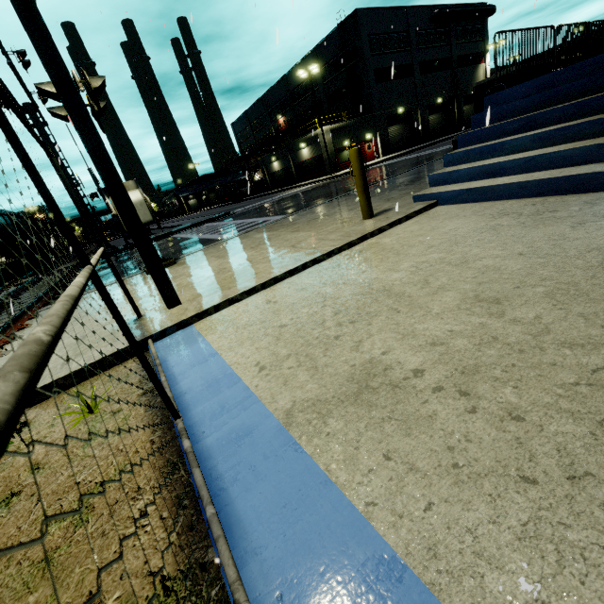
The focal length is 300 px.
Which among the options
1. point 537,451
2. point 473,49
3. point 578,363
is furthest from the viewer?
point 473,49

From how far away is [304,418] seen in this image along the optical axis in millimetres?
1628

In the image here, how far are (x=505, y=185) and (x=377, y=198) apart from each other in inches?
136

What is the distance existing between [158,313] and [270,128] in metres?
59.6

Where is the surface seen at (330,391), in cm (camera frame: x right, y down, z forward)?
(17, 52, 176)

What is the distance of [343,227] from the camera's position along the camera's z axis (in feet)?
17.8

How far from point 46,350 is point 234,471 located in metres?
1.26

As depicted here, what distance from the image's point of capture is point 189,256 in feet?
25.6

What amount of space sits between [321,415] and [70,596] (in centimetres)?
123

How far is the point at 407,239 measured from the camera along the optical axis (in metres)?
4.04

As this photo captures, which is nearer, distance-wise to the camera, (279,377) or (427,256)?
(279,377)

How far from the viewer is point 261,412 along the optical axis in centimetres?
177

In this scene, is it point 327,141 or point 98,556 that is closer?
point 98,556

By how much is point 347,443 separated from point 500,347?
102cm

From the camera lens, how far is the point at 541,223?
3184mm

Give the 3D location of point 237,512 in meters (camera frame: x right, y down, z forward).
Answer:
(-0.27, 0.88, 1.25)

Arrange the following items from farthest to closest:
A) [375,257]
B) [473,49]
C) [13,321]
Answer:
[473,49]
[13,321]
[375,257]

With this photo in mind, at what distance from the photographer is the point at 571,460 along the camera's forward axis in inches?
42.3

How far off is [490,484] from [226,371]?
175 centimetres

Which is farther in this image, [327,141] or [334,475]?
[327,141]

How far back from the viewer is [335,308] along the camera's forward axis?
275 centimetres

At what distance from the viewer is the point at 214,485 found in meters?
1.41

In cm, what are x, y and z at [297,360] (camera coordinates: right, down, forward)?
(-3, 42, 215)
